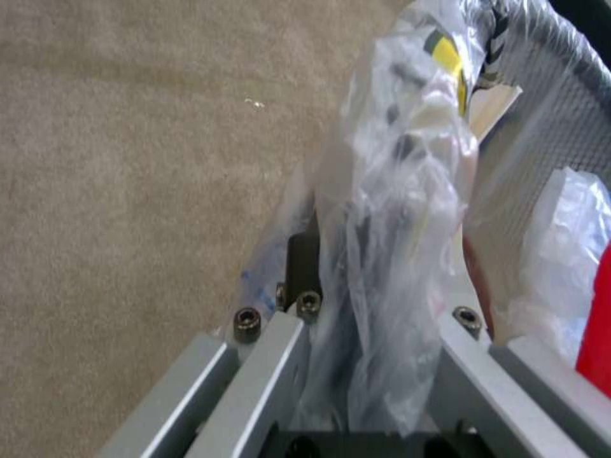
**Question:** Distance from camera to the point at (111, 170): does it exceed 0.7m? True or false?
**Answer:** false

